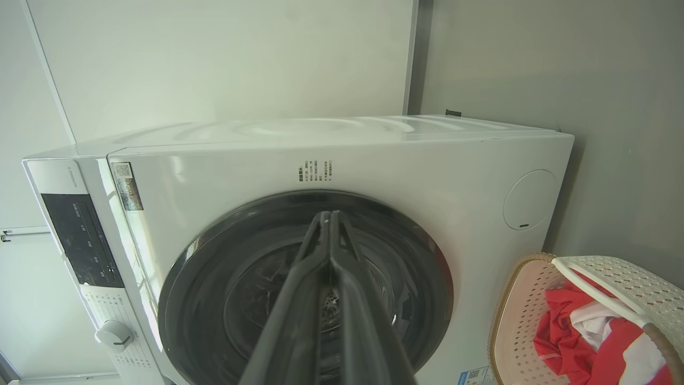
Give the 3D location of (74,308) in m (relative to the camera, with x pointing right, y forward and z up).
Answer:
(-1.065, 0.994, -0.379)

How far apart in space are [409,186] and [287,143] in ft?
0.648

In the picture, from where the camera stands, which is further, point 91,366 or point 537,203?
point 91,366

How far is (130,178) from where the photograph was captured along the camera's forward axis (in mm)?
358

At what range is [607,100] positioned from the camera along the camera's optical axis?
40.5 cm

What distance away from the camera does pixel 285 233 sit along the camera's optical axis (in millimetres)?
420

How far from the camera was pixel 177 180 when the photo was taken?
0.365m

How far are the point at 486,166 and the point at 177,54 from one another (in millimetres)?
907

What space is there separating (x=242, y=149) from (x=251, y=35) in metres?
0.646

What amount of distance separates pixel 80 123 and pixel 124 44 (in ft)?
0.956

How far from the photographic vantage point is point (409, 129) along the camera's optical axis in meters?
0.515

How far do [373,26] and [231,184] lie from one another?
77.9cm

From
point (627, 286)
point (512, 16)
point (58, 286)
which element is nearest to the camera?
point (627, 286)

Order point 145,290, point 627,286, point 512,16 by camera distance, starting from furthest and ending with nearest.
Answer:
point 512,16 > point 145,290 > point 627,286

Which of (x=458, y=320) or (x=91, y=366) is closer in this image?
(x=458, y=320)

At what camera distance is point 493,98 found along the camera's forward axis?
2.158 ft

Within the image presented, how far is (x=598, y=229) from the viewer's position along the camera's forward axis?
43.0 centimetres

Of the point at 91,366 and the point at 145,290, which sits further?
the point at 91,366

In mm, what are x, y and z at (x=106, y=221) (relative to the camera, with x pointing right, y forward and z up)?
(-360, 390, -13)

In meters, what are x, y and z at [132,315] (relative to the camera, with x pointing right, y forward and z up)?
(-0.368, 0.449, -0.181)

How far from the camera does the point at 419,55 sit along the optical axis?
3.072 ft

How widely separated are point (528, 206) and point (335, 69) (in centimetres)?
71.5

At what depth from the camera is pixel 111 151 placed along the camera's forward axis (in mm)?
374
